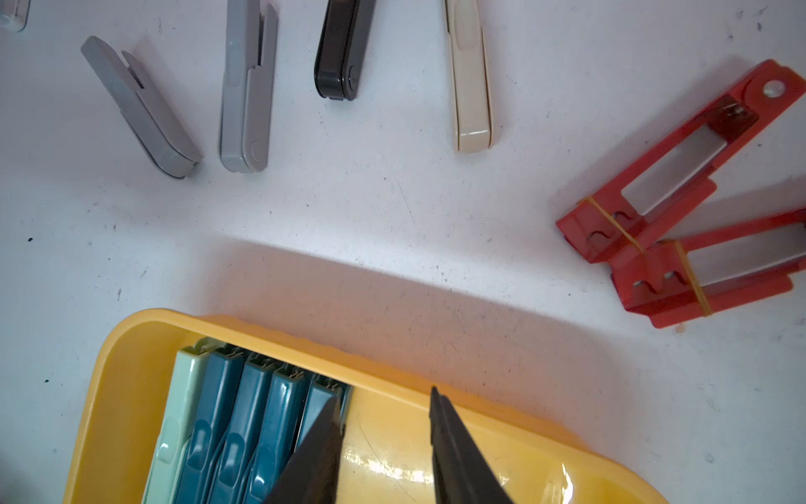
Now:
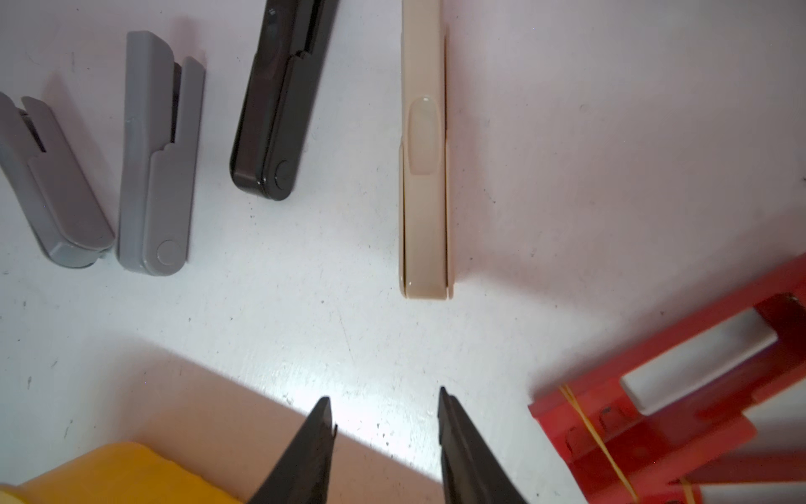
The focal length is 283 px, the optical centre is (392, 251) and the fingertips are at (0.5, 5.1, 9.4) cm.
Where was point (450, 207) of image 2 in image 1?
[488, 73]
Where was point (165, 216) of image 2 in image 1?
[256, 121]
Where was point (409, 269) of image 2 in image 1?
[462, 119]
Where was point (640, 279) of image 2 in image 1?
[627, 121]
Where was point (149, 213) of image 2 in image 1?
[247, 116]
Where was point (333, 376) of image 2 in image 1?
[397, 235]
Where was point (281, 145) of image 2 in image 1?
[352, 52]
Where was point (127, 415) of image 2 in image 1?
[216, 304]
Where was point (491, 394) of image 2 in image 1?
[526, 225]
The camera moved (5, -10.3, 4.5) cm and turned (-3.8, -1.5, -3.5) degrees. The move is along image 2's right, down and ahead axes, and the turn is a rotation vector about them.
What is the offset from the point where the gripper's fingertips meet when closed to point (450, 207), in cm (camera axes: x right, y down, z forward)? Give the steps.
In image 1: (488, 73)
Lens distortion: small, but non-square pixels can throw off triangulation
Depth by eye ≈ 14.2 cm
Right of the camera = (x − centre x) × depth / focal length = (450 − 392) × 14.2 / 283 = 2.9 cm
Down from the camera = (y − centre y) × depth / focal length = (207 − 251) × 14.2 / 283 = -2.2 cm
From the fingertips = (right, down, depth) − fingertips = (2.9, -2.2, 14.2) − (0.5, 5.1, 9.4) = (2.4, -7.3, 4.8) cm
Between the fingers? no
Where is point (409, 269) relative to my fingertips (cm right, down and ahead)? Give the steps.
In image 1: (462, 119)
Lens distortion: small, but non-square pixels can throw off triangulation
Depth by eye ≈ 14.3 cm
Right of the camera = (x − centre x) × depth / focal length = (409 − 392) × 14.3 / 283 = 0.9 cm
Down from the camera = (y − centre y) × depth / focal length = (269 − 251) × 14.3 / 283 = 0.9 cm
From the fingertips = (right, down, depth) − fingertips = (0.9, 0.9, 14.3) − (0.5, 5.1, 9.4) = (0.4, -4.2, 4.9) cm
Between the fingers? no
